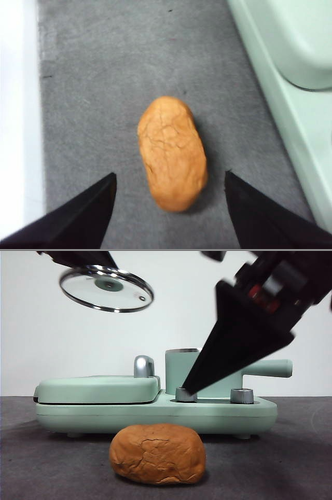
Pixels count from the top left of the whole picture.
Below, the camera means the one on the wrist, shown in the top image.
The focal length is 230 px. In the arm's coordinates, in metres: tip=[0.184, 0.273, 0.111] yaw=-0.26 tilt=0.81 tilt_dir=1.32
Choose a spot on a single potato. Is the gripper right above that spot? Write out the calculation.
Single potato: at (172, 151)
Where the gripper would land: (170, 193)
Gap right in the image ≈ 0.001 m
Gap up in the image ≈ 0.029 m
Image right, in the arm's axes = (cos(yaw), sin(yaw)) = (cos(-0.26), sin(-0.26)) = (0.966, -0.257)
Image up, in the arm's axes = (-sin(yaw), cos(yaw)) = (0.257, 0.966)
Move = gap right · image right + gap up · image up = 0.001 · (0.966, -0.257) + 0.029 · (0.257, 0.966) = (0.008, 0.028) m
Goal = tip + move = (0.184, 0.273) + (0.008, 0.028) = (0.192, 0.301) m
Distance to move = √(0.008² + 0.028²) = 0.029 m
Lined up (within 0.02 m)? 0.029 ≥ 0.02, so no
